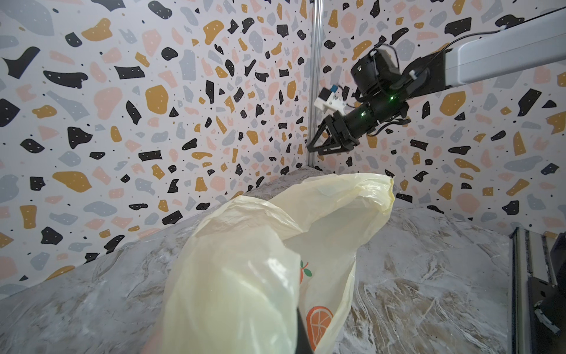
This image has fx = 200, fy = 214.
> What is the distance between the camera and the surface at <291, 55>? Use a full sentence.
The surface at <291, 55> sits 75.7 cm from the camera.
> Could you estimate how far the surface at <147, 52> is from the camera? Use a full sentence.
Along the camera's viewing axis, the surface at <147, 52> is 46.4 cm out.
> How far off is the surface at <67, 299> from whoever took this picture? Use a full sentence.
In this image, the depth of the surface at <67, 299> is roughly 39.2 cm.
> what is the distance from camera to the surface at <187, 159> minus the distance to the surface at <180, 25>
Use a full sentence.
In this image, the surface at <187, 159> is behind the surface at <180, 25> by roughly 10.6 cm.
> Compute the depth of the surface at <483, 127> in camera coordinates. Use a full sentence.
The surface at <483, 127> lies at roughly 57.1 cm from the camera.
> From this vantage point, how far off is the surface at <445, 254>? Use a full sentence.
In camera coordinates, the surface at <445, 254> has a depth of 49.0 cm.
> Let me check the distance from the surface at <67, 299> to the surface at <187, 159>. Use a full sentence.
The estimated distance from the surface at <187, 159> to the surface at <67, 299> is 37.6 cm.
